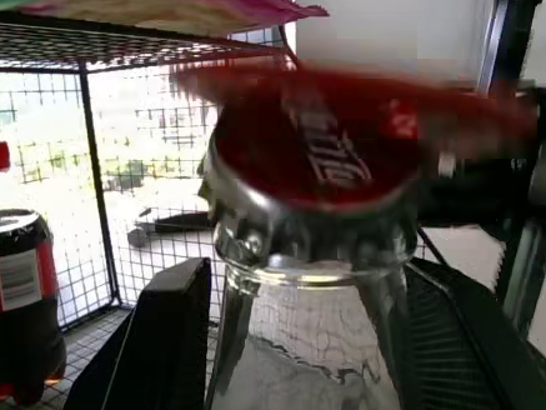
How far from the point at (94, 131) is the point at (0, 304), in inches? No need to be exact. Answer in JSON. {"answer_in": 8}
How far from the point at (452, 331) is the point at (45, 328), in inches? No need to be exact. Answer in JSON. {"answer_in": 12}
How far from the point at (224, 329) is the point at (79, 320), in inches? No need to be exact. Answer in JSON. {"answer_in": 15}
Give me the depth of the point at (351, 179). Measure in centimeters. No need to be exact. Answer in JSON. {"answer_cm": 7}
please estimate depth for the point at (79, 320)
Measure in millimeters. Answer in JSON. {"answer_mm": 410}
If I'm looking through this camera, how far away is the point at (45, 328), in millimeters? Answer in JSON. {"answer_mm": 303}
